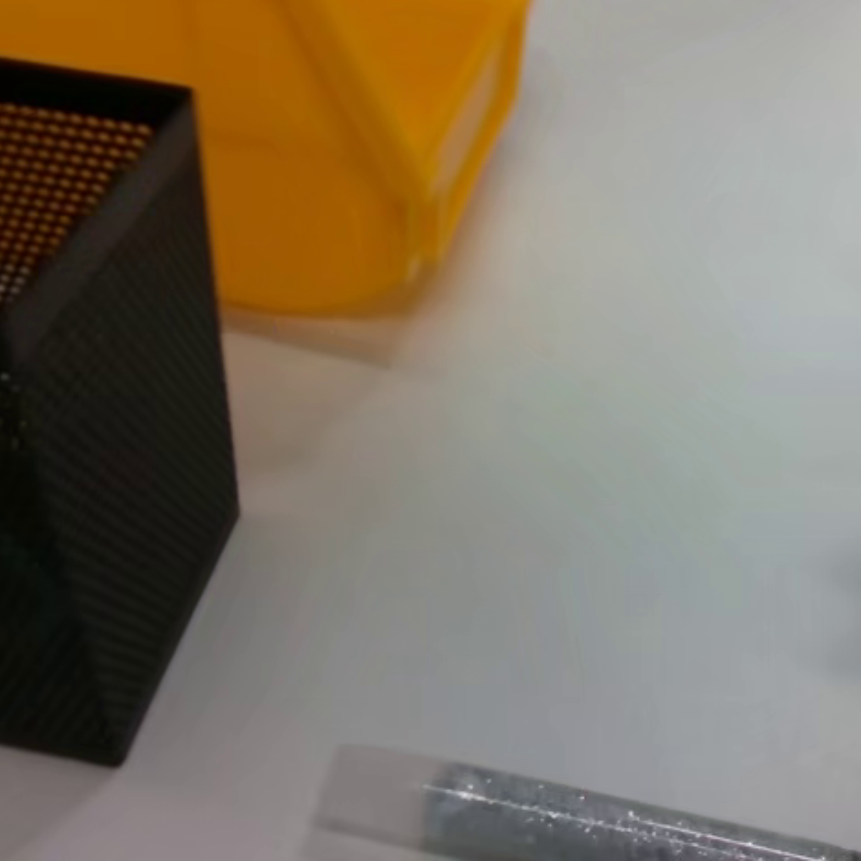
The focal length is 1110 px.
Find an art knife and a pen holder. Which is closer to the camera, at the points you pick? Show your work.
Art knife: at (618, 827), depth ≈ 20.7 cm
Pen holder: at (50, 403), depth ≈ 16.3 cm
Depths: 16.3 < 20.7
Closer to the camera: pen holder
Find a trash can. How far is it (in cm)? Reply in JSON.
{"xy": [290, 130], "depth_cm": 27.7}
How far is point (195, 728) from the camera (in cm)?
22.6
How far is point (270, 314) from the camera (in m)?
0.330
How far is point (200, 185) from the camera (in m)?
0.205
